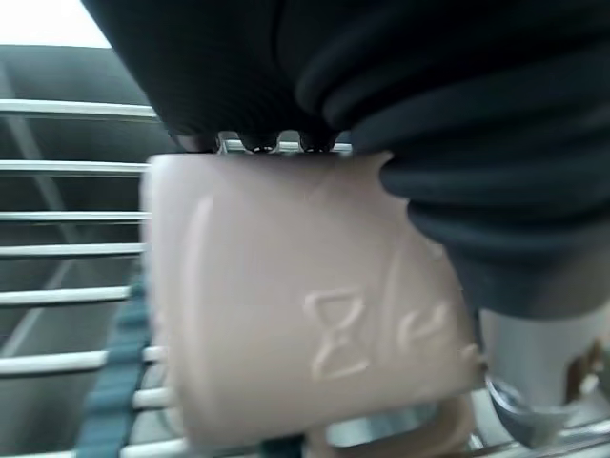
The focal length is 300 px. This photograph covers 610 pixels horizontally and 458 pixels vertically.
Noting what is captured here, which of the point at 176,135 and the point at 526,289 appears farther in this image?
the point at 176,135

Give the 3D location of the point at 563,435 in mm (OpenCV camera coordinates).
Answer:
(93, 70, 109)

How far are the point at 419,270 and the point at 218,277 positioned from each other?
5.1cm

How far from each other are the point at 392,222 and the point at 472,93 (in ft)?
0.115

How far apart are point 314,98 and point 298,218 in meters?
0.028

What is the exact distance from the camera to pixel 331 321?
0.240ft

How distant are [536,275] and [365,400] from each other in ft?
0.164

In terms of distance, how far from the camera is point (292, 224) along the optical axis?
0.076 meters

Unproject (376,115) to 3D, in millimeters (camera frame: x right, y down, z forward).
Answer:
(13, -27, 61)

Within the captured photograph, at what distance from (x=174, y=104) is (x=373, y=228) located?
0.194 feet

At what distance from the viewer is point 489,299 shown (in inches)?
2.77

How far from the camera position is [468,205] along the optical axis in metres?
0.060

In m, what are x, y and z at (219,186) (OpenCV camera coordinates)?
(-0.023, -0.015, 0.075)

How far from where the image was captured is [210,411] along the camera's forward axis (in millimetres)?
76

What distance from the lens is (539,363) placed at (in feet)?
0.242

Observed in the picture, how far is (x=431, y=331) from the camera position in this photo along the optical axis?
0.255ft

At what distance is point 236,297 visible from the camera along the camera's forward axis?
7.2cm

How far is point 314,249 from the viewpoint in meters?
0.075

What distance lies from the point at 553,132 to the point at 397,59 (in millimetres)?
28
